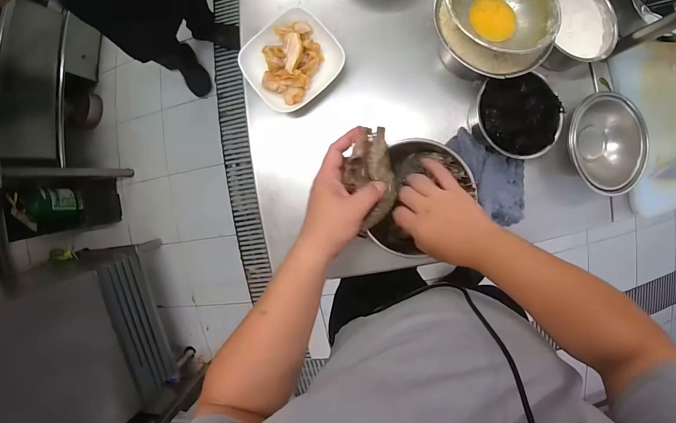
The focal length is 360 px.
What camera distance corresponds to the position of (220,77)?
58.05 inches

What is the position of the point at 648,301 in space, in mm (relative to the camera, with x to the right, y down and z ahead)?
(1701, 570, 1445)

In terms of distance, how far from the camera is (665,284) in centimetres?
136.5

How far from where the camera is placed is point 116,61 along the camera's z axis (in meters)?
1.55

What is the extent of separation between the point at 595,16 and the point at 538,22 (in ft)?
0.64

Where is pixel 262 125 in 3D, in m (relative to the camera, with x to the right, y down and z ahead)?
(-0.133, -0.143, 0.603)

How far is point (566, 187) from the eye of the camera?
59.9 centimetres

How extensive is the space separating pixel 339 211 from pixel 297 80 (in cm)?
25.2

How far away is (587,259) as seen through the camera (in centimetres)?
138.2

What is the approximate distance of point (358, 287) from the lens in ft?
2.63

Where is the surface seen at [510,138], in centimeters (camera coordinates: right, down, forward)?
(24.8, -10.3, 47.6)

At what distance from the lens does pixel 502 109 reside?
46.9 centimetres

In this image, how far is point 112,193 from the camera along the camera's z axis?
1549 mm

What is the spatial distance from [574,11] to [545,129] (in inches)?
9.86

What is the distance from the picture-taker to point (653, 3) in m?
0.40
